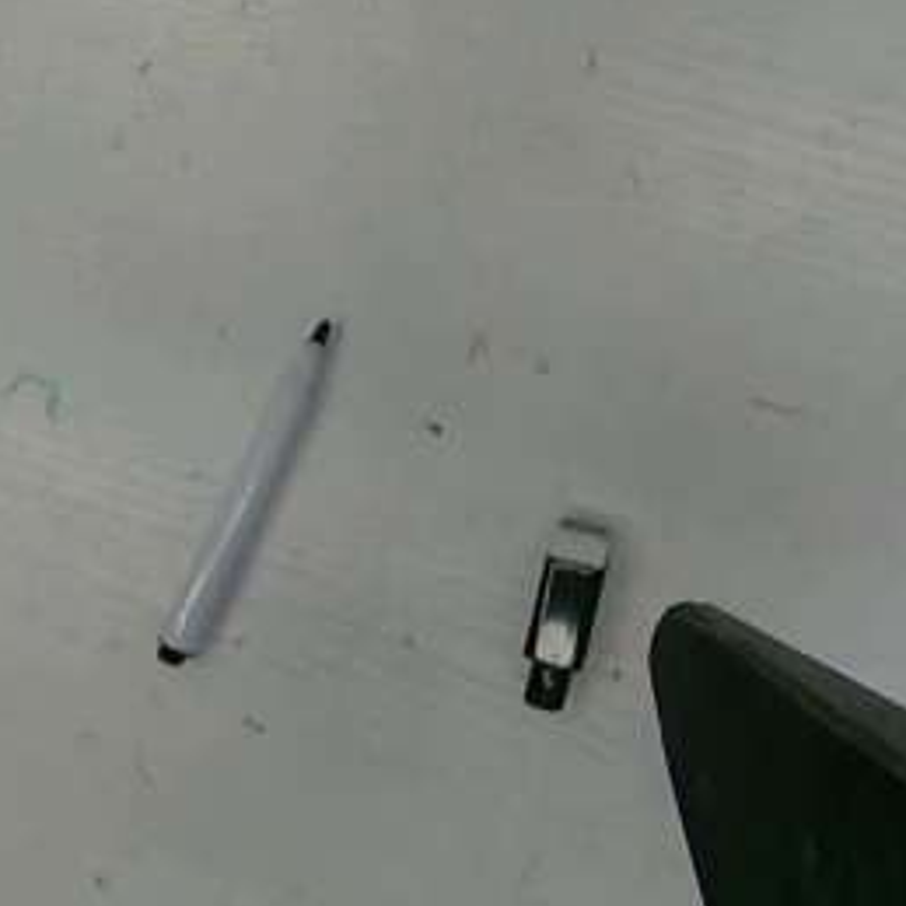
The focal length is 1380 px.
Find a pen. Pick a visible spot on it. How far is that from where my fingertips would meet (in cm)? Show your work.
Where the fingertips would meet: pixel (256, 561), depth ≈ 14.9 cm
Pen: pixel (278, 442), depth ≈ 31.5 cm
Ahead = object depth - fingertip depth = 31.5 - 14.9 = 16.6 cm
Right of the fingertips ≈ 0.3 cm
Down from the fingertips ≈ -0.7 cm
Straight-line distance = sqrt(ahead^2 + right^2 + down^2) = sqrt(16.6^2 + 0.3^2 + (-0.7)^2) = 16.6 cm
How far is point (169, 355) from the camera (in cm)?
32.3
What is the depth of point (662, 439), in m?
0.291
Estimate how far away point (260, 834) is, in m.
0.326
